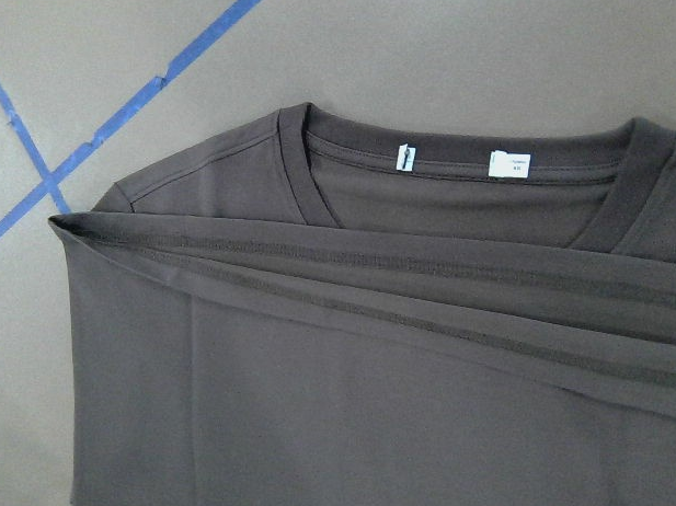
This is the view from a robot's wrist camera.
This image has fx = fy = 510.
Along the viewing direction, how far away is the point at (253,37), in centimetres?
30.0 cm

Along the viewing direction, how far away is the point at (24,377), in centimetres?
41.5 cm

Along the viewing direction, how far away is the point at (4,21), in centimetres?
36.6 cm

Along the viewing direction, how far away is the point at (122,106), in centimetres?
34.1 cm

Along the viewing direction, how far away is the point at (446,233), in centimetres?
27.8 cm

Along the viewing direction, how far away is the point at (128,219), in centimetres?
35.0 cm

